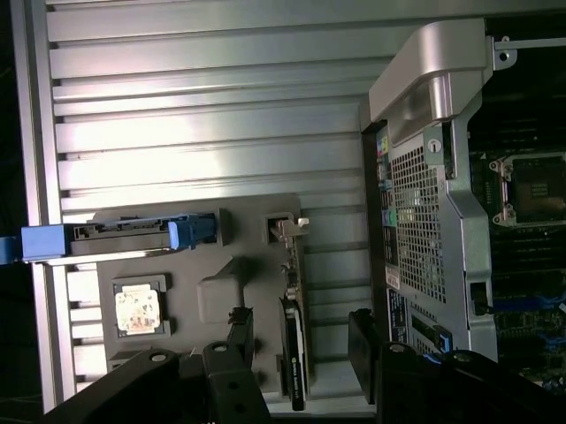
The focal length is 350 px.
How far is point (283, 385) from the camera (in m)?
0.341
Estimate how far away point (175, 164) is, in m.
0.372
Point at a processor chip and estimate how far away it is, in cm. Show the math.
Position in the image: (138, 311)
Edges: (136, 285), (139, 334)
Size in the image = √((139 - 136)² + (334 - 285)²) = 49 px
Physical size ≈ 4.9 cm
Distance = focal length × physical size / size in the image = 350 × 4.9 / 49 = 35.0 cm
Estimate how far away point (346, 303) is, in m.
0.373
